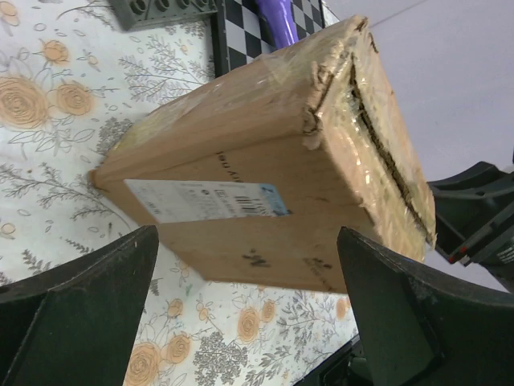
Which way, right or left, should you tell someone standing in front of the camera and facing it to turn so the tape is straight ahead? -> left
To move the tape away from the middle of the image, do I slide it left or right? -> right
